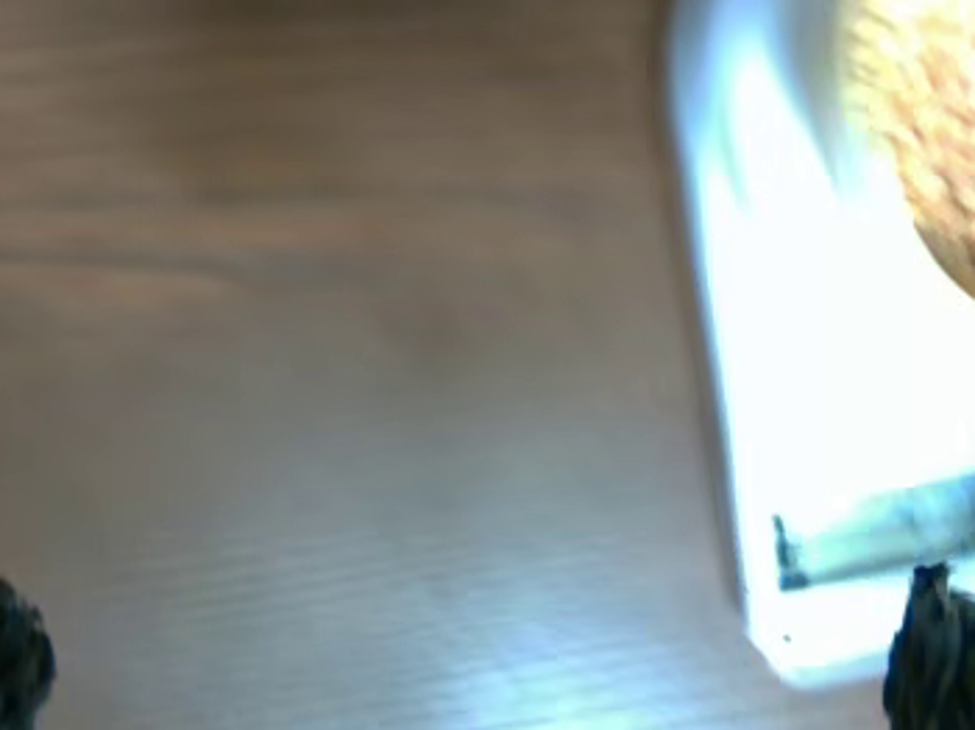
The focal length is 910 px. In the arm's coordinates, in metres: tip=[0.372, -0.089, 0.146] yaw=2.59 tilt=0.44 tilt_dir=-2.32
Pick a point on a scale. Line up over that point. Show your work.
Scale: pixel (973, 444)
Spot straight below the gripper: (420, 433)
Error right in the picture ≈ 0.147 m
Error up in the picture ≈ -0.001 m
Picture right, in the arm's axes = (cos(yaw), sin(yaw)) = (cos(2.59), sin(2.59)) = (-0.852, 0.524)
Picture up, in the arm's axes = (-sin(yaw), cos(yaw)) = (-0.524, -0.852)
Move = error right · picture right + error up · picture up = 0.147 · (-0.852, 0.524) + (-0.001) · (-0.524, -0.852) = (-0.125, 0.078) m
Goal = tip + move = (0.372, -0.089) + (-0.125, 0.078) = (0.247, -0.011) m
Distance to move = √((-0.125)² + 0.078²) = 0.147 m
Lined up already (within 0.02 m)? 0.147 ≥ 0.02, so no
